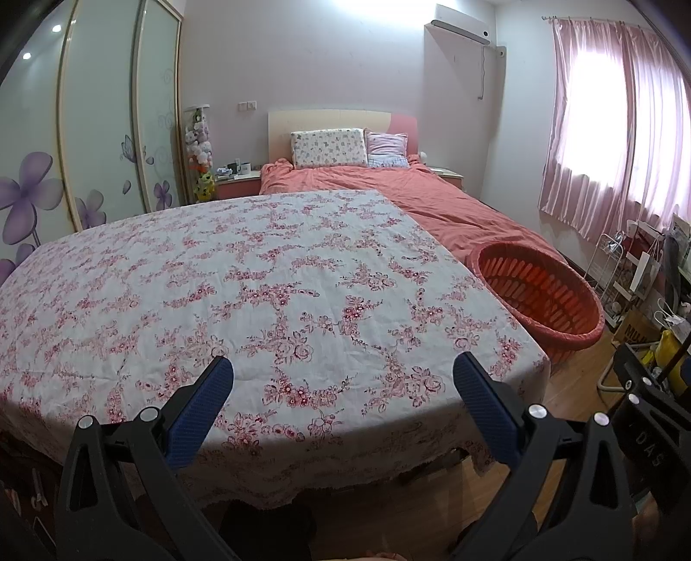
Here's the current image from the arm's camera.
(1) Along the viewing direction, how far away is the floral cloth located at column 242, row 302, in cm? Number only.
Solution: 27.7
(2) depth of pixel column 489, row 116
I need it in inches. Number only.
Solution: 97.7
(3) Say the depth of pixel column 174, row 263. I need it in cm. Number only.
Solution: 34.0
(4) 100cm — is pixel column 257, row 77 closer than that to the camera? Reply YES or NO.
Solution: NO.
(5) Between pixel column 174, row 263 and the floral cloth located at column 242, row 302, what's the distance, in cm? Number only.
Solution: 16.3
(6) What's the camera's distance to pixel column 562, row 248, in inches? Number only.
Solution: 79.1
